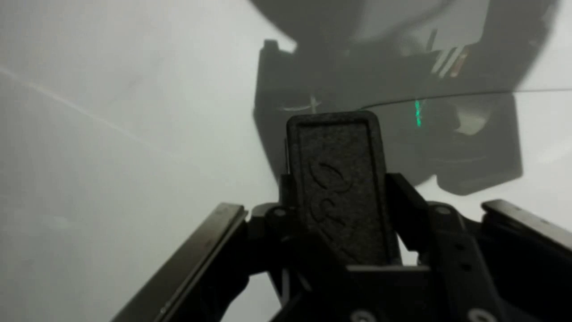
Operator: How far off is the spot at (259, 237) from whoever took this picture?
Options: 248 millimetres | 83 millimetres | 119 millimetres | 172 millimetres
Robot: 119 millimetres
